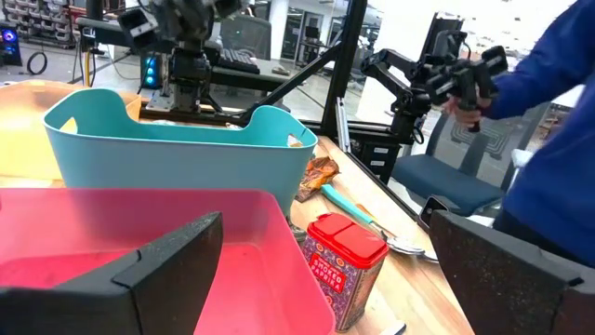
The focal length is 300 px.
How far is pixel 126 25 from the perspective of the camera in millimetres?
474

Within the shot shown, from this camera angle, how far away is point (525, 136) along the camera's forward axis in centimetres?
153.5

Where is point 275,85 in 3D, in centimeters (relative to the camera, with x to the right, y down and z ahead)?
(-9.8, -34.3, 121.3)

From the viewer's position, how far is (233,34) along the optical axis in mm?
2062

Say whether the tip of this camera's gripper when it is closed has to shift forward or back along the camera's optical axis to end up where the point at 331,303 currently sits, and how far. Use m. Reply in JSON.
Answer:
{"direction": "forward", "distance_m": 0.154}

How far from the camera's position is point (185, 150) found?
285 mm

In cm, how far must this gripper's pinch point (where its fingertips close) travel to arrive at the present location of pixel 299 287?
15.1

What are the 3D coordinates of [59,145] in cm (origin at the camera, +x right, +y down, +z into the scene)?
(-20.9, -2.2, 25.8)

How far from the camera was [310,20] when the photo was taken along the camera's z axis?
4318 millimetres

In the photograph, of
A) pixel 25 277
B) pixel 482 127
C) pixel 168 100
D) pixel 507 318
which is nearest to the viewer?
pixel 507 318

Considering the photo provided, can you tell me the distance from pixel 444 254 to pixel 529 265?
3.2 centimetres

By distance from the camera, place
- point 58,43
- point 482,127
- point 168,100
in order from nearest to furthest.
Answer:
point 168,100
point 482,127
point 58,43

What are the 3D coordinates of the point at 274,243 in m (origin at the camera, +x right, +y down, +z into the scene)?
(-0.026, 0.073, 0.304)

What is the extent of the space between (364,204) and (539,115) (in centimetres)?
149.8

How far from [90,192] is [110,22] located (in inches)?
41.22

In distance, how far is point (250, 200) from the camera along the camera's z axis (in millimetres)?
332

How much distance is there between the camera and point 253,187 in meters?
0.334

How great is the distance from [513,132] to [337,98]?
4.286 feet

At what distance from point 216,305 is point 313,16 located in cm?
466.6

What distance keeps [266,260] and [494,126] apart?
1770 mm

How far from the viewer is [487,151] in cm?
170.8

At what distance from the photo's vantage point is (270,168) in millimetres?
328

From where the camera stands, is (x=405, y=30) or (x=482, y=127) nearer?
(x=482, y=127)

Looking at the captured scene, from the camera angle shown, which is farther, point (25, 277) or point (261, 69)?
point (261, 69)

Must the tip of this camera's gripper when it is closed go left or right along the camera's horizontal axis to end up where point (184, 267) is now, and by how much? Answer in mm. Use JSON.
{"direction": "left", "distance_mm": 40}

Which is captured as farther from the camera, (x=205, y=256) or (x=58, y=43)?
(x=58, y=43)

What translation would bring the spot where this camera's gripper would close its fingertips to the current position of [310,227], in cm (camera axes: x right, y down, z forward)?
(-0.1, 3.1, 15.7)
